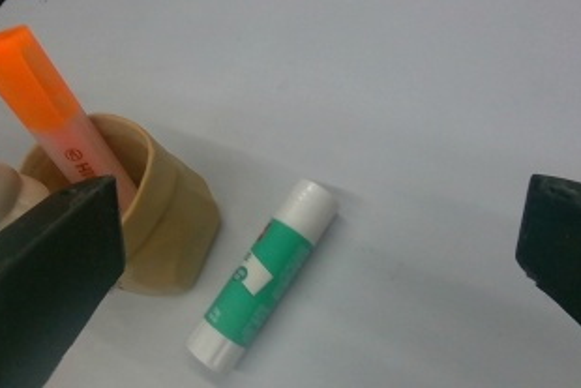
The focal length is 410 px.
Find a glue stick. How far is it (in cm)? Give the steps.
Pixel: (244, 306)
Edge pixels: (204, 362), (323, 189)
Size in pixels = √((323 − 204)² + (362 − 189)²) = 210 px
Real size ≈ 9.4 cm
Distance = focal length × real size ÷ size in pixels = 410 × 9.4 ÷ 210 = 18.4 cm
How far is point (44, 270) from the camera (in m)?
0.063
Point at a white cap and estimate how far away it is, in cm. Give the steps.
Pixel: (216, 351)
Edge pixels: (193, 334), (234, 364)
Size in pixels = √((234 − 193)² + (364 − 334)²) = 51 px
Real size ≈ 2.2 cm
Distance = focal length × real size ÷ size in pixels = 410 × 2.2 ÷ 51 = 17.7 cm
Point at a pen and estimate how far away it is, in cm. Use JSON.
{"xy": [12, 60], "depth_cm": 15.8}
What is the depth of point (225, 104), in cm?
27.8
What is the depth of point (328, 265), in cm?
20.4
